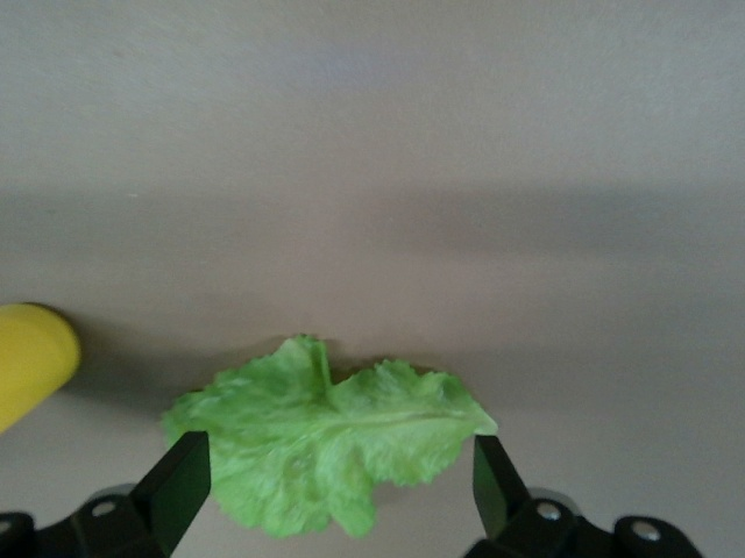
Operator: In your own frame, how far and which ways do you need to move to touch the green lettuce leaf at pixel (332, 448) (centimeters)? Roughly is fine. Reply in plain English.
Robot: Estimate: 1cm to the left, 3cm down and 6cm forward.
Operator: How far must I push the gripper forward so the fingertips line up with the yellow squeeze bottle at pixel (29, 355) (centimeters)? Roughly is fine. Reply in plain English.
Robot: Still 3cm.
